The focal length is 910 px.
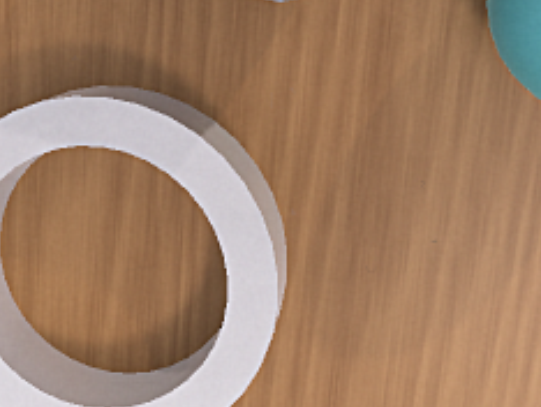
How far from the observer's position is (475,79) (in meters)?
0.250

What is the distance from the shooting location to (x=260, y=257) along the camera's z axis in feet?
0.802

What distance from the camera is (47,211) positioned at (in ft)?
0.901

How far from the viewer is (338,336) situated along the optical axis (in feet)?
0.895

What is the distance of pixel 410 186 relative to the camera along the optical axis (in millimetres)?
259
